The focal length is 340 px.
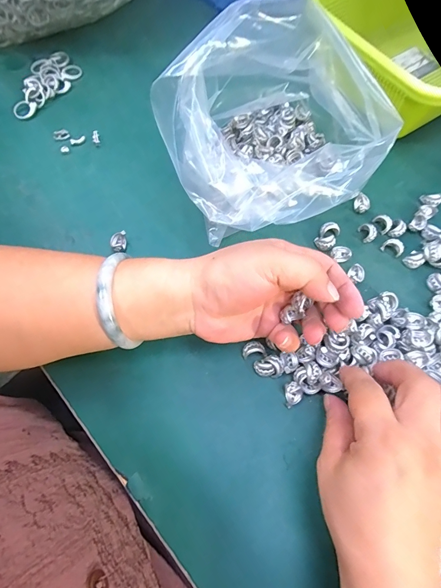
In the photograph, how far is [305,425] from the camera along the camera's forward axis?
0.26 m

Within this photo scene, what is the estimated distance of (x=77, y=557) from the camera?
0.16 meters

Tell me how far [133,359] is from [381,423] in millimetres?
183

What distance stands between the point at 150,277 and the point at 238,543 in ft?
0.62

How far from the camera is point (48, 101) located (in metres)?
0.38

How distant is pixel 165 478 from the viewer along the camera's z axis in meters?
0.24

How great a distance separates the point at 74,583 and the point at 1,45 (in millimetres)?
542

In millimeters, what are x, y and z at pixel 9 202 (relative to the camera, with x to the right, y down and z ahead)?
(-207, -89, 330)

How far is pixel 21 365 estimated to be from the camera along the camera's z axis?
0.25 meters

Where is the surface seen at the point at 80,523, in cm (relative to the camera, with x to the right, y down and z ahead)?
(-7.3, 12.0, 17.6)

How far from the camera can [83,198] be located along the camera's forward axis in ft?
1.09

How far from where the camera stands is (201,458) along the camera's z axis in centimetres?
25.1

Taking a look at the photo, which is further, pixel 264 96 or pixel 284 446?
pixel 264 96

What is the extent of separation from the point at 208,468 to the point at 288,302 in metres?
0.14

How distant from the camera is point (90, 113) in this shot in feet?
1.24

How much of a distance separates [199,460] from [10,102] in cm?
41.7

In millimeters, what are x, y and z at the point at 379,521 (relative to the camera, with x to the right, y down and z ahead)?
(82, 118, 177)

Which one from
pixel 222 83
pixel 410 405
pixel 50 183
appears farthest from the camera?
pixel 50 183

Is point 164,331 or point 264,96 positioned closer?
point 164,331

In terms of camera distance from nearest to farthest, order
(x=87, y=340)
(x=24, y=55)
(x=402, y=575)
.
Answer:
(x=402, y=575) → (x=87, y=340) → (x=24, y=55)

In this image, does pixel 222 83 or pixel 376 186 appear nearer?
pixel 222 83

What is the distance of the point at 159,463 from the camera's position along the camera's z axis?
0.25 m

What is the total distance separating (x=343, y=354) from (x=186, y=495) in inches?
6.13
